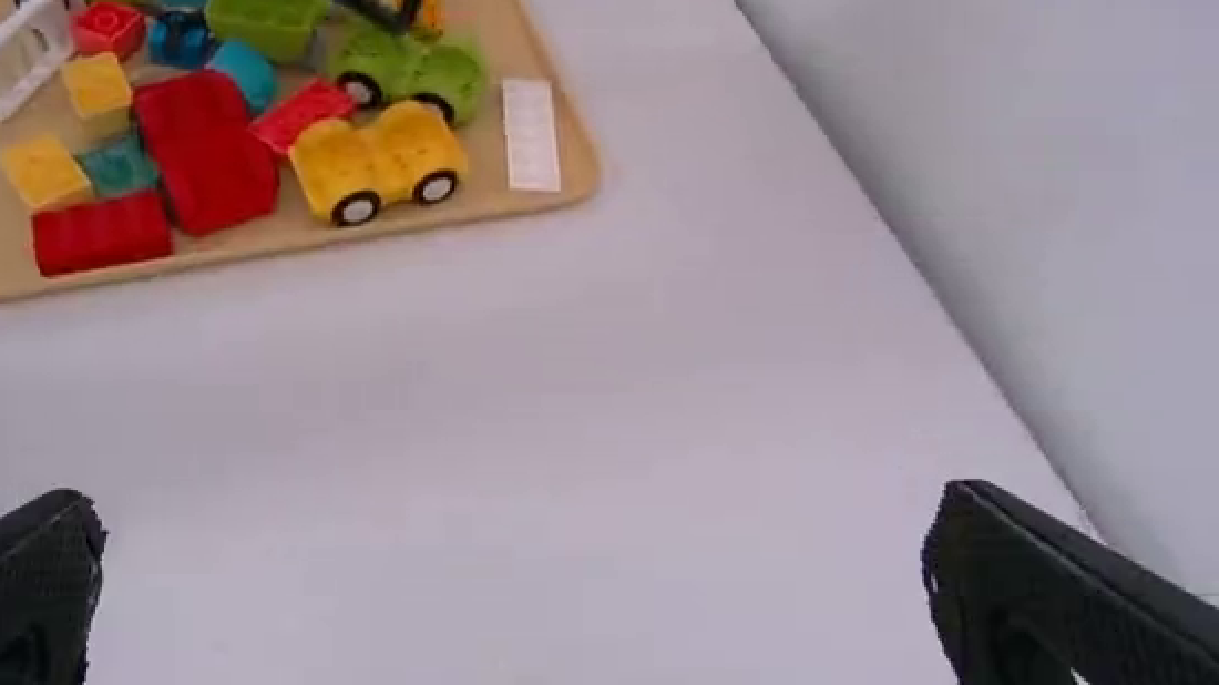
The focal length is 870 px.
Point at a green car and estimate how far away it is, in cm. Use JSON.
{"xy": [382, 67], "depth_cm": 54.3}
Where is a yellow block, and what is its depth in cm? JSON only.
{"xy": [47, 178], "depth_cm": 46.2}
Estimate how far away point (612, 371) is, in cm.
46.0
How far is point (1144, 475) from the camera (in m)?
0.439
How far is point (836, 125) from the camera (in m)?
0.634
